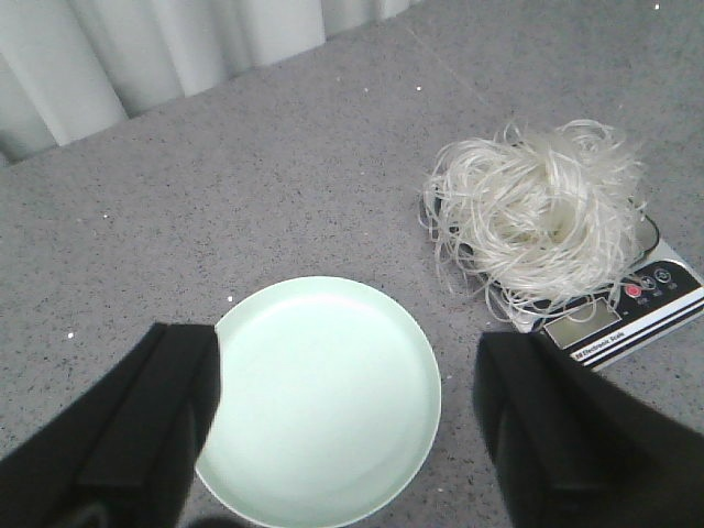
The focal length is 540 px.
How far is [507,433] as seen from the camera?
9.0cm

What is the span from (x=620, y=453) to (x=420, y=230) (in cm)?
41.7

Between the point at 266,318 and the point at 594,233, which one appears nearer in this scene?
the point at 594,233

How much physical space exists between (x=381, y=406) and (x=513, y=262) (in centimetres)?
14.0

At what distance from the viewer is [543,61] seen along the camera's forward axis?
24.44 inches

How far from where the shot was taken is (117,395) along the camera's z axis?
8.6cm

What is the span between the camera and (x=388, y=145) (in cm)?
55.5

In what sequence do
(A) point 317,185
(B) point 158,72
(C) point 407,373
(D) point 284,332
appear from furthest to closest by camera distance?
1. (B) point 158,72
2. (A) point 317,185
3. (D) point 284,332
4. (C) point 407,373

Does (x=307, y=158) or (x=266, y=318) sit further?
(x=307, y=158)

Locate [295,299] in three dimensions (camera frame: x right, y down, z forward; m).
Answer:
(-0.047, 0.049, 0.439)

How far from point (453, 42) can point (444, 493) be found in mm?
501

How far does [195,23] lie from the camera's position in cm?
56.3

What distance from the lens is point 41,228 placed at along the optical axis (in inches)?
20.17

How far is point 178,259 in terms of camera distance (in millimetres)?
483

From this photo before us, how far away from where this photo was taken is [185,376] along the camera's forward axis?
91 mm

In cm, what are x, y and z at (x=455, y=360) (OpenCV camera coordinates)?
(7.9, 9.2, 41.2)

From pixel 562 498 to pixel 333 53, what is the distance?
0.63 meters

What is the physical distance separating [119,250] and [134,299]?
0.192 feet

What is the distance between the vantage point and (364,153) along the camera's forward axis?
55.0cm

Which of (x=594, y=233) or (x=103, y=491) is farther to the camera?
(x=594, y=233)

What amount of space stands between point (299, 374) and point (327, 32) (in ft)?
1.43

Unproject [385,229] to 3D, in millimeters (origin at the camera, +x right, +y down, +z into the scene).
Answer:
(30, -9, 491)

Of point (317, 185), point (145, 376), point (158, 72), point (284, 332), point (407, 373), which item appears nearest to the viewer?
point (145, 376)
